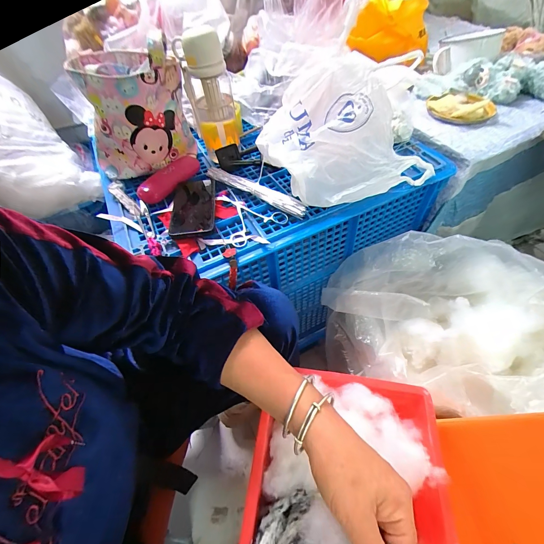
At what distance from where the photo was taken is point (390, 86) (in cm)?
53.8

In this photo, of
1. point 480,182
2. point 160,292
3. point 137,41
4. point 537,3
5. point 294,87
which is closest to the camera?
point 160,292

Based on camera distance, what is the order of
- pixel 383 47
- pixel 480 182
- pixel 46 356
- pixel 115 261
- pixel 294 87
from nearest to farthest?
pixel 46 356 < pixel 115 261 < pixel 294 87 < pixel 480 182 < pixel 383 47

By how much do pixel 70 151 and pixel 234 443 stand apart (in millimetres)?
946

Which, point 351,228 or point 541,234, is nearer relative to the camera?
point 351,228

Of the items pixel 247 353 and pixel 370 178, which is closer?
pixel 247 353

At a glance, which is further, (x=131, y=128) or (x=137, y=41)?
(x=137, y=41)

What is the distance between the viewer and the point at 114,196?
55.9cm

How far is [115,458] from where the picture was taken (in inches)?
11.72

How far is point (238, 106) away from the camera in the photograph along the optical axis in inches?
26.21

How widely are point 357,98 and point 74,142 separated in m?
0.96

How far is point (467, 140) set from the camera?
59.0 centimetres

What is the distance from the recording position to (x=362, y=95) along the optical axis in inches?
17.68

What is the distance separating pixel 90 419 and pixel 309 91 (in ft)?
1.80

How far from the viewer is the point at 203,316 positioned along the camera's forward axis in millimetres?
321

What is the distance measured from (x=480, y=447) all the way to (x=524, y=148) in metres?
0.60

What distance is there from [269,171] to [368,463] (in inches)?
20.72

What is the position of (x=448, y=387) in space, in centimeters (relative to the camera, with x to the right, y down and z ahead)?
(30.8, 20.1, 48.7)

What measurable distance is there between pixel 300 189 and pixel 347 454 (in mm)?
388

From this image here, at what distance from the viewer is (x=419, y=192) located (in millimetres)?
573

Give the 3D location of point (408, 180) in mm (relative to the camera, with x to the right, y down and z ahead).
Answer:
(253, -170, 519)

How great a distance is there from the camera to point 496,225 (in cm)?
84.9

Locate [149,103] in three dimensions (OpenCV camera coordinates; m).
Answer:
(-0.219, -0.301, 0.500)
